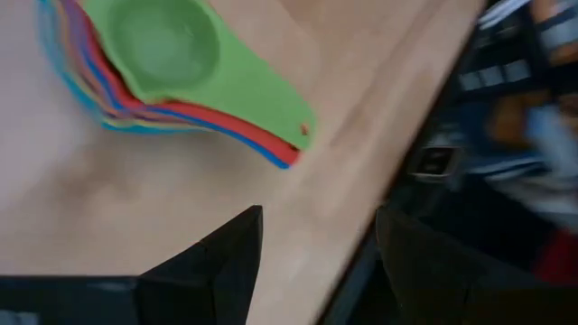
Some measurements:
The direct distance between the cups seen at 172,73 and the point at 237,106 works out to 3.7 cm.
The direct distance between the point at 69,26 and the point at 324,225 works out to 24.1 cm.
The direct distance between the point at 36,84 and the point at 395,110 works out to 32.8 cm.
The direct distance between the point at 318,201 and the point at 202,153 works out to 12.1 cm.
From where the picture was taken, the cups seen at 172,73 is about 15.0 cm away.
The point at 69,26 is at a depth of 12.7 cm.
